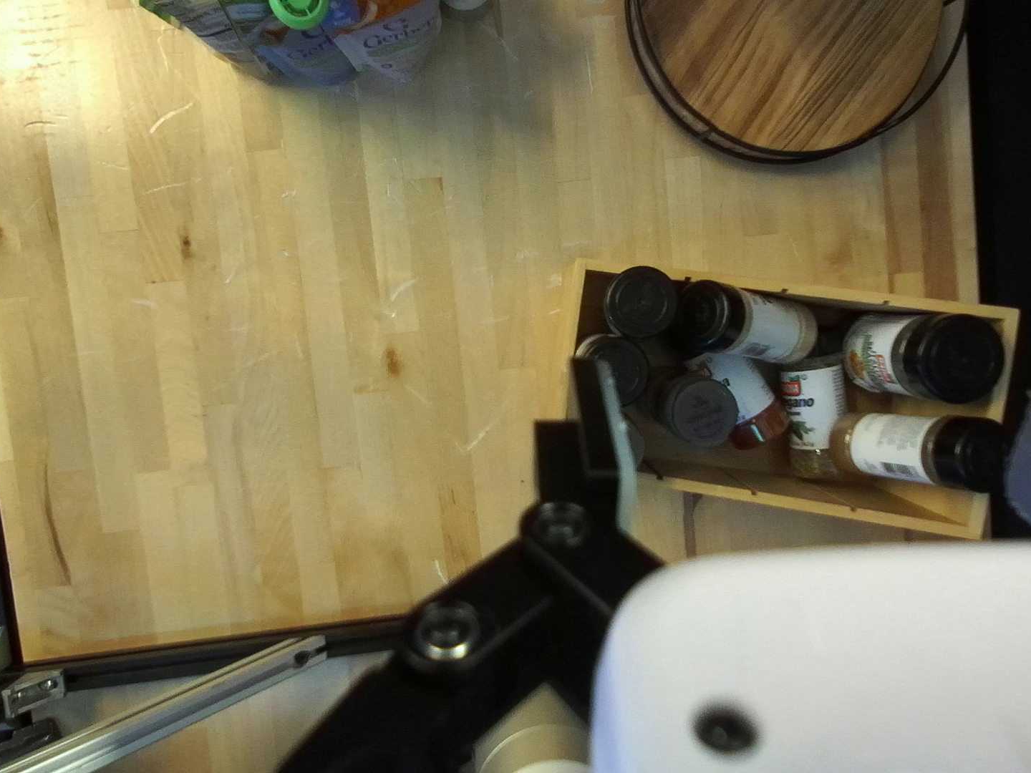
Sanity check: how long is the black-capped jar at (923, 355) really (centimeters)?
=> Roughly 10.0 cm.
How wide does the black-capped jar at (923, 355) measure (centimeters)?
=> Roughly 5.2 cm.
